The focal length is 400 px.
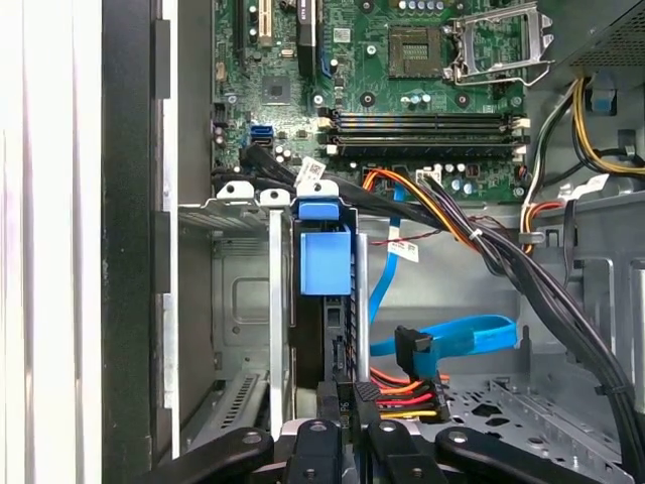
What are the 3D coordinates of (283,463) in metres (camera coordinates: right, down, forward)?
(-0.010, 0.057, 0.105)

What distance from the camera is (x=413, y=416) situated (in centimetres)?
16.9

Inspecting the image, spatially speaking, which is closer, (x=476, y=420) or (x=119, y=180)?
(x=119, y=180)

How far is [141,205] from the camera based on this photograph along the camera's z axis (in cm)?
14.9

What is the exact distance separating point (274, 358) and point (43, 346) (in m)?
0.255

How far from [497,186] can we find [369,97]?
12.2cm

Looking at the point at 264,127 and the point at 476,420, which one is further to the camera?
the point at 264,127

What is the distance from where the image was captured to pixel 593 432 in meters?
0.238

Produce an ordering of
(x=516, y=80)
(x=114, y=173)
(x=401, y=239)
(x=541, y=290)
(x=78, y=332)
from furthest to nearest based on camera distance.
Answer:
1. (x=78, y=332)
2. (x=516, y=80)
3. (x=401, y=239)
4. (x=541, y=290)
5. (x=114, y=173)

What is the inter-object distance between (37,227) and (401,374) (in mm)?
319

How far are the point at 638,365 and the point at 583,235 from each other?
0.342 feet

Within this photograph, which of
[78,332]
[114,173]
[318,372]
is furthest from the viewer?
[78,332]

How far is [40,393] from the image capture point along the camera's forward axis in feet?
1.042

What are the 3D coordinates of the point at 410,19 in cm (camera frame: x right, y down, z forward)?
(7.2, -18.0, 31.4)

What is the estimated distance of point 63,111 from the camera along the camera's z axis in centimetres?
32.4

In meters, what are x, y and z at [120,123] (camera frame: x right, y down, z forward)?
(-0.075, -0.046, 0.149)

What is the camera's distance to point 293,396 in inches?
6.69

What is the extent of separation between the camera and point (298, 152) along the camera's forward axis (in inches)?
12.14

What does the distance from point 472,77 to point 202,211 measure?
0.244 meters

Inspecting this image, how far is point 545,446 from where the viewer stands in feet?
0.722

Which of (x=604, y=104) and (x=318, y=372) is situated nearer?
(x=318, y=372)

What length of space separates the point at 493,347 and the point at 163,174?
156 mm

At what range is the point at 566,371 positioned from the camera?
27.3cm
